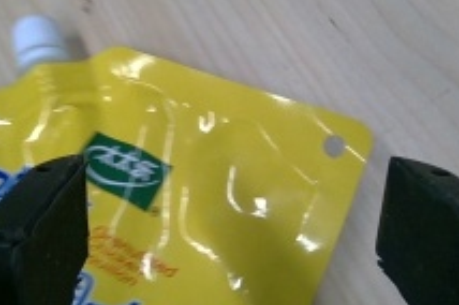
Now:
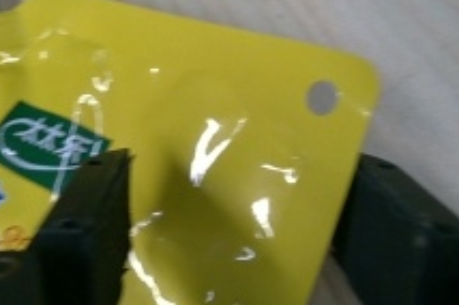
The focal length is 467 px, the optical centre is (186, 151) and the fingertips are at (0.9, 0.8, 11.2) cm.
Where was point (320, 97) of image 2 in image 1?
[332, 145]
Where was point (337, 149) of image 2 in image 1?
[343, 185]
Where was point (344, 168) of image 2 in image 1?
[346, 200]
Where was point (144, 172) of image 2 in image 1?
[199, 191]
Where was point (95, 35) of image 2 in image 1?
[158, 86]
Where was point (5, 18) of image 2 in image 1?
[82, 66]
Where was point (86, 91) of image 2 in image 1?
[152, 128]
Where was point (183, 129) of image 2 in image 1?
[229, 162]
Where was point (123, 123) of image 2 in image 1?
[182, 154]
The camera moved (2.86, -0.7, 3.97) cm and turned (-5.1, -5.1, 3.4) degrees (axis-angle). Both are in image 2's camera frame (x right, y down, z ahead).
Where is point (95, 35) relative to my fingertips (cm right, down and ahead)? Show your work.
Match in image 1: (158, 86)
Lens distortion: small
Corrected for the turn = (158, 86) rotated by (5.1, 5.1, -3.4) degrees = (194, 44)
Parallax in x = 194 − 95 = 99 px
Pixels from centre = 194 − 186 = 8 px
Depth = (focal length × move right − pixels from centre × move ahead) / parallax = (467 × 2.86 − 8 × 3.97) / 99 = (1335.62 − 31.76) / 99 = 1303.86 / 99 = 13.2 cm
Right of the camera = (x − centre x) × depth / focal length = (95 − 186) × 13.2 / 467 = -2.6 cm
Down from the camera = (y − centre y) × depth / focal length = (35 − 151) × 13.2 / 467 = -3.3 cm
Offset = (right, down, depth) − fingertips = (-2.6, -3.3, 13.2) − (0.9, 0.8, 11.2) = (-3.5, -4.1, 2.0) cm
If I closed now, would that point be between the fingertips? no
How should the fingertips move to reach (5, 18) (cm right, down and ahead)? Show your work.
Match in image 1: (82, 66)
Lens distortion: small
Corrected for the turn = (82, 66) rotated by (5.1, 5.1, -3.4) degrees = (117, 29)
Parallax in x = 117 − 5 = 112 px
Pixels from centre = 117 − 186 = -69 px
Depth = (focal length × move right − pixels from centre × move ahead) / parallax = (467 × 2.86 − (-69) × 3.97) / 112 = (1335.62 − (-273.93)) / 112 = 1609.55 / 112 = 14.4 cm
Right of the camera = (x − centre x) × depth / focal length = (5 − 186) × 14.4 / 467 = -5.6 cm
Down from the camera = (y − centre y) × depth / focal length = (18 − 151) × 14.4 / 467 = -4.1 cm
Offset = (right, down, depth) − fingertips = (-5.6, -4.1, 14.4) − (0.9, 0.8, 11.2) = (-6.5, -4.9, 3.2) cm
If I closed now, would that point be between the fingertips? no
